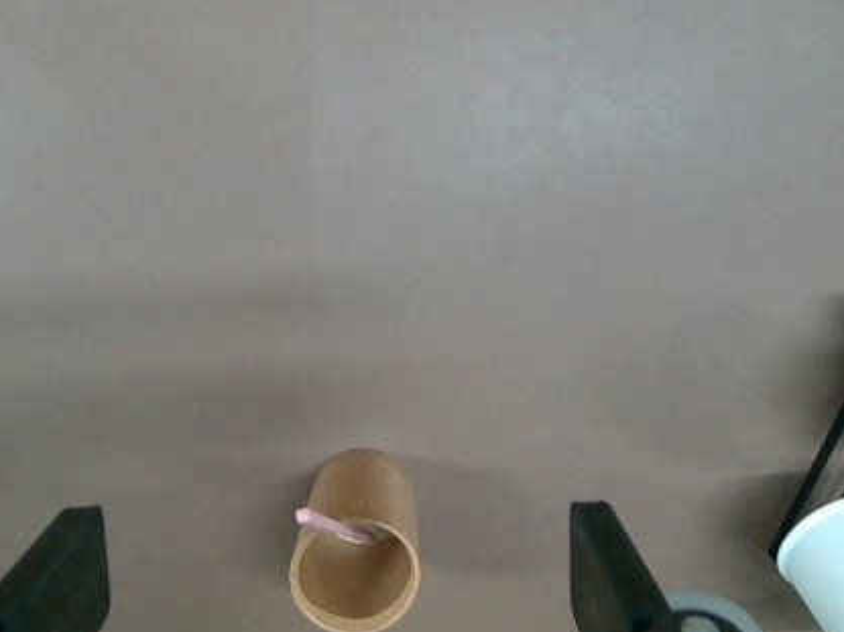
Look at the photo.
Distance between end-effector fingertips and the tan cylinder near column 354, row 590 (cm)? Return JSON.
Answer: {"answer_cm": 43.2}
